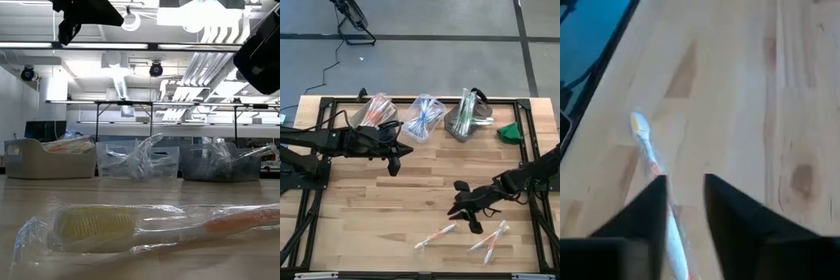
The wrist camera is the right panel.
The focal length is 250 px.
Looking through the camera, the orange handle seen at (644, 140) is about 27.4 centimetres away.
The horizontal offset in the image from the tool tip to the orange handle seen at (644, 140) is 3.4 centimetres left.
